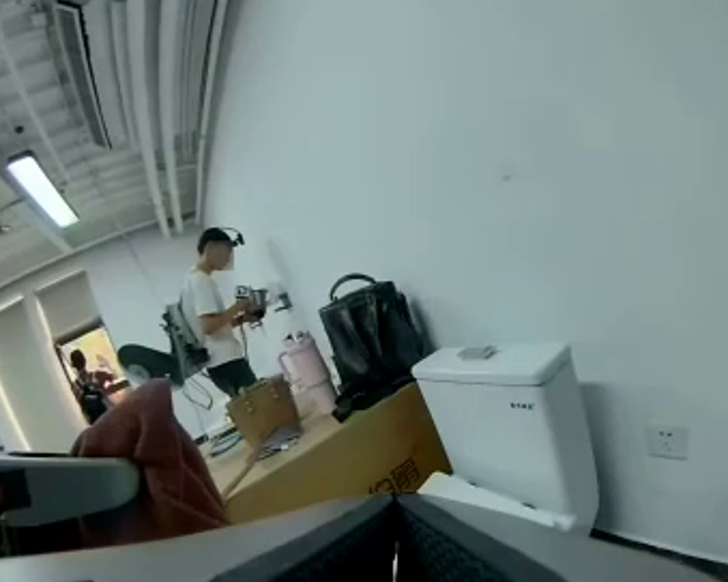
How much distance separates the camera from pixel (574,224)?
Approx. 52 cm
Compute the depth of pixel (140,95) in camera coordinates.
Approx. 161 cm
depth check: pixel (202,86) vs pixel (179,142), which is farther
Pixel (179,142)
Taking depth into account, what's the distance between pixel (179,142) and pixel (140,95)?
Approx. 72 cm
